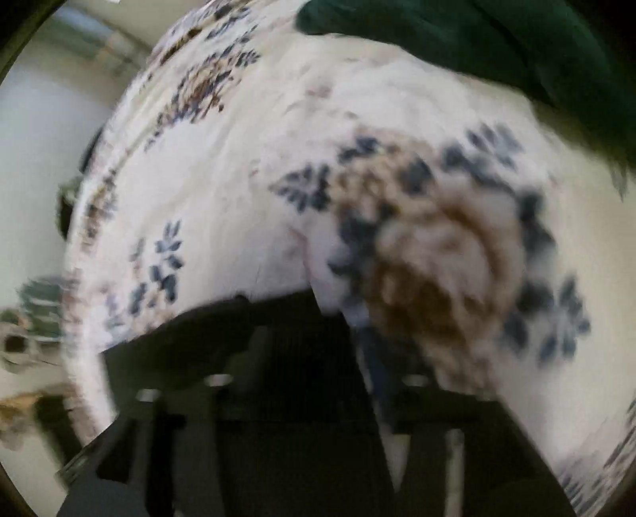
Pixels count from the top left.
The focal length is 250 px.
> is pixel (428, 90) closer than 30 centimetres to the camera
yes
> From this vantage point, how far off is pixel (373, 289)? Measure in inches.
approximately 6.1 inches
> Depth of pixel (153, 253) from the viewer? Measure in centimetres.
approximately 25.9 centimetres
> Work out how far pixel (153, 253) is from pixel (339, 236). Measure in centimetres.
approximately 24.4 centimetres
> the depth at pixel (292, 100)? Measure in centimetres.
approximately 19.9 centimetres
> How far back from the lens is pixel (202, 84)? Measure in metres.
approximately 0.274 metres
